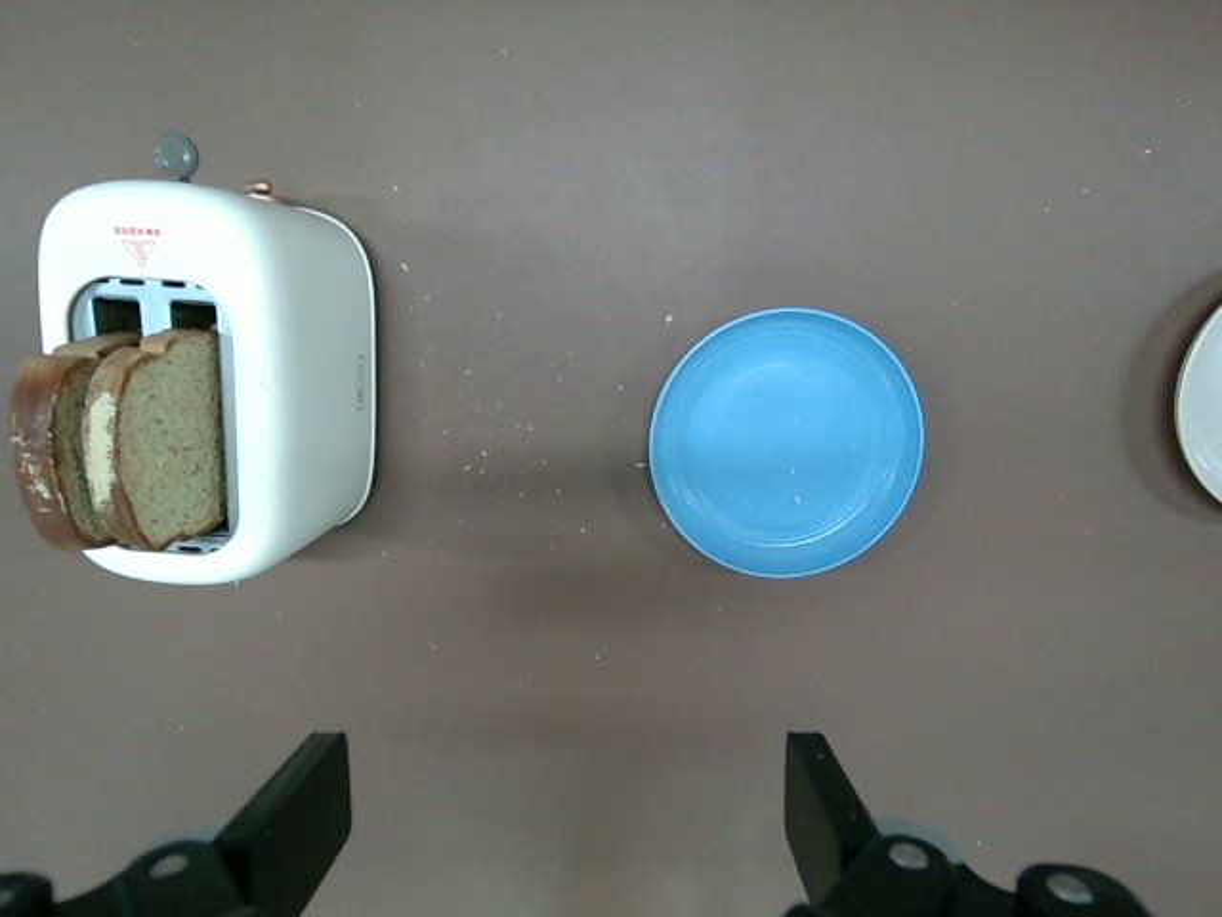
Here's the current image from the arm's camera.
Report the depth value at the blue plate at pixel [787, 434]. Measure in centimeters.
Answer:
55 cm.
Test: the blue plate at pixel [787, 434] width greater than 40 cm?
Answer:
No.
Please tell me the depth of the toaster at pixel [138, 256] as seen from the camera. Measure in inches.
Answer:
15 in.
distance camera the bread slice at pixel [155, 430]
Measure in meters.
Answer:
0.36 m.
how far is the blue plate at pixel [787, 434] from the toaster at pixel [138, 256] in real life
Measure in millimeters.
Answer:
421 mm.
